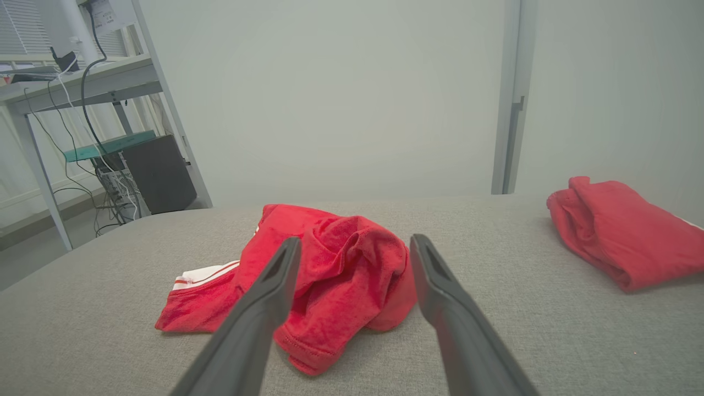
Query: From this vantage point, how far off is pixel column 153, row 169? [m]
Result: About 1.56 m.
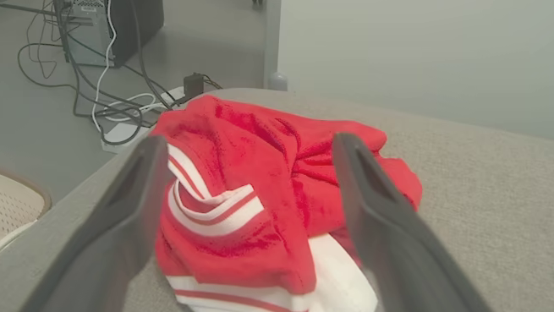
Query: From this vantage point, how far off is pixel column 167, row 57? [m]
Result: About 1.56 m.
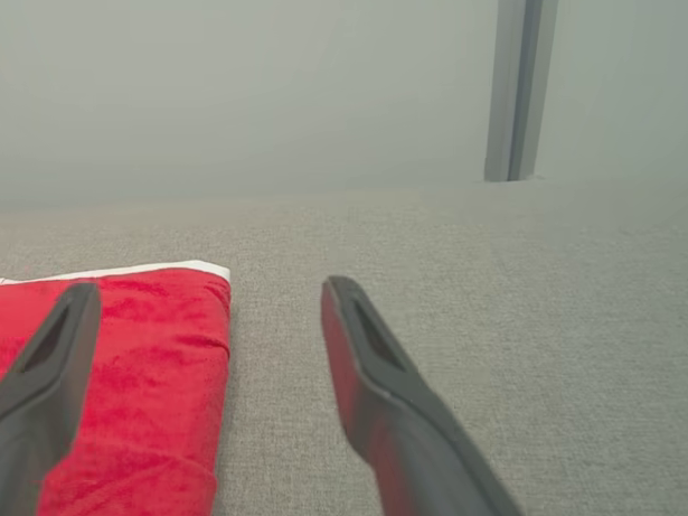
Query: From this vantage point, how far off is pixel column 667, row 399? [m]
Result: About 0.28 m.
